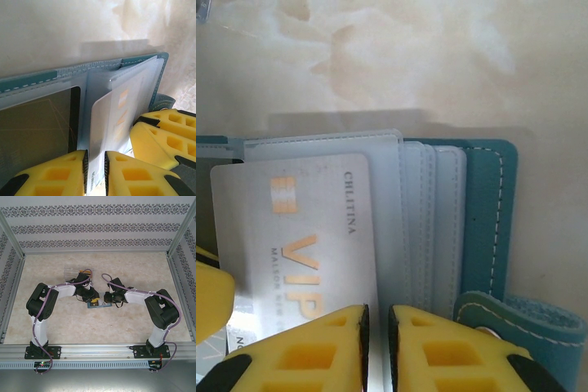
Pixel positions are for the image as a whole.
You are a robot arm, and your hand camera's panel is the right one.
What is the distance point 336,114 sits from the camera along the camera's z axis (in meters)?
0.106

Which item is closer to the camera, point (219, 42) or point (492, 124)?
point (492, 124)

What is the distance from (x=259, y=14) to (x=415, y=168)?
0.279 ft

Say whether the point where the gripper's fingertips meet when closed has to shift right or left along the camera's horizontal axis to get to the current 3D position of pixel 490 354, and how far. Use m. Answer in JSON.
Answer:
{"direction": "right", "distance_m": 0.023}

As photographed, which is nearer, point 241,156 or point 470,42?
point 470,42

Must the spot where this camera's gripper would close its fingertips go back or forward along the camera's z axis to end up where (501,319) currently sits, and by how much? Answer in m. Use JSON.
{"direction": "back", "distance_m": 0.017}

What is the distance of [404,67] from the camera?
98 millimetres

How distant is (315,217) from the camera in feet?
0.308

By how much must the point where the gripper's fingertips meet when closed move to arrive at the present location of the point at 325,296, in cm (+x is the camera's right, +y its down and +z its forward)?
(-1.7, -0.6, 0.2)

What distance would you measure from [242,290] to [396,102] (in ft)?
0.256

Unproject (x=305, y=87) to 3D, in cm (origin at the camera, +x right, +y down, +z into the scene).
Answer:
(-3.0, -3.7, 11.0)

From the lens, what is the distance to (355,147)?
92 mm

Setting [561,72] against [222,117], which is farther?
[222,117]

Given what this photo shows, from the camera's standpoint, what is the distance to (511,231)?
3.40 inches

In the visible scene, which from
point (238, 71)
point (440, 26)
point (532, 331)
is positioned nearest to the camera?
point (532, 331)

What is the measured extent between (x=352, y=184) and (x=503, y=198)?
0.135ft

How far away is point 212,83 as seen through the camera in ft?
0.410

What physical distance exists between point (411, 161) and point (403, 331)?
0.043 metres

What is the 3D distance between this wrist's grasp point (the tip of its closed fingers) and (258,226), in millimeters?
47

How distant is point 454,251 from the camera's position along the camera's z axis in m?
0.087

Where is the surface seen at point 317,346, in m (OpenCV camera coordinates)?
(-0.016, 0.033, 0.069)

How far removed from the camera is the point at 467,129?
0.092m

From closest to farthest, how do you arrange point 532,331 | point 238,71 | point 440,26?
point 532,331
point 440,26
point 238,71

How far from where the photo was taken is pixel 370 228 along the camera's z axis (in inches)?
3.56

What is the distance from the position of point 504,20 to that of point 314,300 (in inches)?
3.78

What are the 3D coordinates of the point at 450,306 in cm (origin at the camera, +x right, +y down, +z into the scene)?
(1.6, 3.0, 8.8)

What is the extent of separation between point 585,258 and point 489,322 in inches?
1.19
